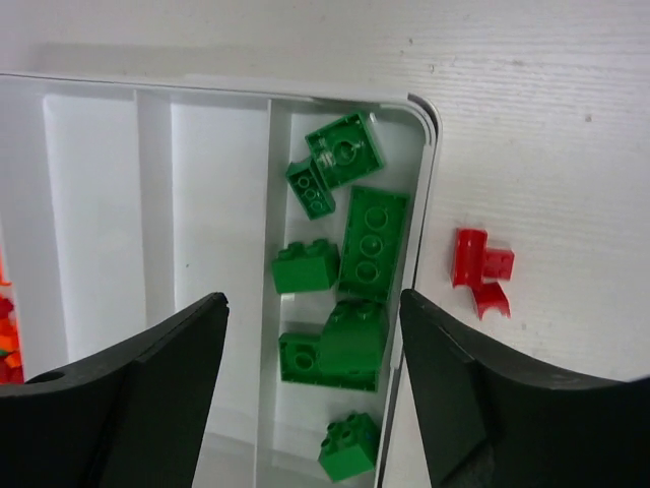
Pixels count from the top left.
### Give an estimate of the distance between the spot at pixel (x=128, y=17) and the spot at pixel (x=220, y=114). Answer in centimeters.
About 8.8 cm.

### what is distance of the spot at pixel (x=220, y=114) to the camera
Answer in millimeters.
About 244 mm.

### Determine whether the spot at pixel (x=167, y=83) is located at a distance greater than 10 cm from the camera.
Yes.

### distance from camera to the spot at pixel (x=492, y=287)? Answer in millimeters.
About 227 mm.

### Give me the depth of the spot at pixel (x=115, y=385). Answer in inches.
About 2.8 in.

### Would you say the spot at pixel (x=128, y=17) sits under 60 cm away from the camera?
Yes.

